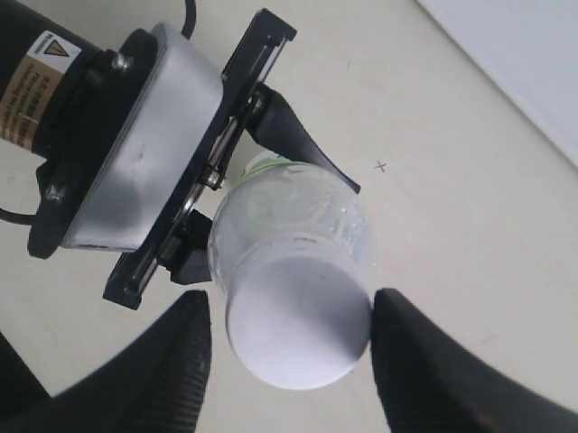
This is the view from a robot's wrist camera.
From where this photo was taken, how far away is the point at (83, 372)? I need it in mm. About 360mm.
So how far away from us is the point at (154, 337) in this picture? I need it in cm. Roughly 9.1cm.
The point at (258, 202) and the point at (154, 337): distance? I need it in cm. Close to 7.9cm.
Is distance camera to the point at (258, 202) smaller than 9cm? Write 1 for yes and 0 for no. 0
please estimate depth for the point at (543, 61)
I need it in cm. Depth: 33.5cm.
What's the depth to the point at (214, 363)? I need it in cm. Close to 35.2cm.
